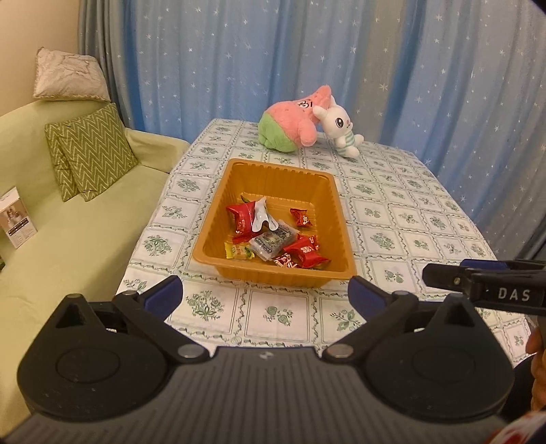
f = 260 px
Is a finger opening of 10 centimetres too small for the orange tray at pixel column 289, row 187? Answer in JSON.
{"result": true}

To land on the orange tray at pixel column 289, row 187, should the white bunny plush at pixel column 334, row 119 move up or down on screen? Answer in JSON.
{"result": "down"}

